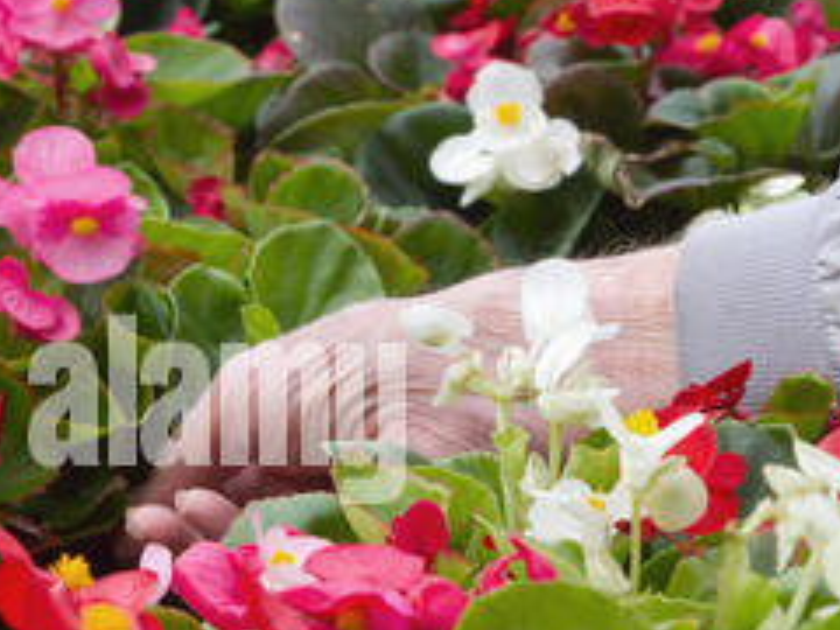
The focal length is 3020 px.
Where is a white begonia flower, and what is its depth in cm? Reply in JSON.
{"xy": [544, 351], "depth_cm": 91.7}
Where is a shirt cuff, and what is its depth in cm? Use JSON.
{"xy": [754, 299], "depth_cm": 112.7}
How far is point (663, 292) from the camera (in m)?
1.186
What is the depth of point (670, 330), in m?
1.175
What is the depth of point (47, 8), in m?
1.289
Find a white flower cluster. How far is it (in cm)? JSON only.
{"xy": [509, 138], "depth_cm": 131.0}
